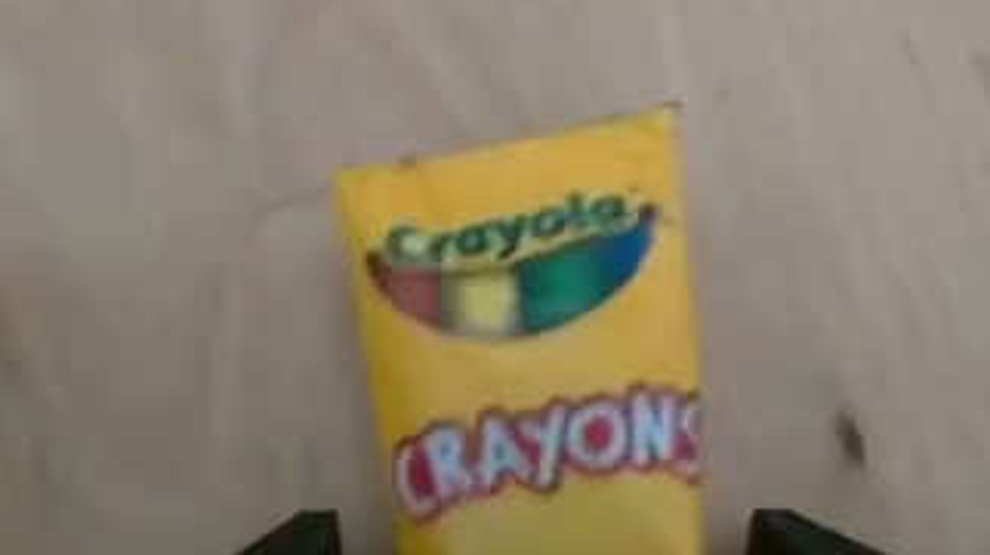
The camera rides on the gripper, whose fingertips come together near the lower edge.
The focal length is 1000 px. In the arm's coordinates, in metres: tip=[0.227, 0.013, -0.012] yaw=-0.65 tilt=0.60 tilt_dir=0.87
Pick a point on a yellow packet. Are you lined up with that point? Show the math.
Yellow packet: pixel (513, 238)
Where the gripper would land if lowered vertically: (543, 551)
Error right in the picture ≈ -0.006 m
Error up in the picture ≈ 0.027 m
Picture right, in the arm's axes = (cos(yaw), sin(yaw)) = (cos(-0.65), sin(-0.65)) = (0.796, -0.605)
Picture up, in the arm's axes = (-sin(yaw), cos(yaw)) = (0.605, 0.796)
Move = error right × picture right + error up × picture up = -0.006 × (0.796, -0.605) + 0.027 × (0.605, 0.796) = (0.012, 0.025) m
Target = tip + move = (0.227, 0.013) + (0.012, 0.025) = (0.239, 0.038) m
Distance to move = √(0.012² + 0.025²) = 0.028 m
Lined up (within 0.02 m)? 0.028 ≥ 0.02, so no
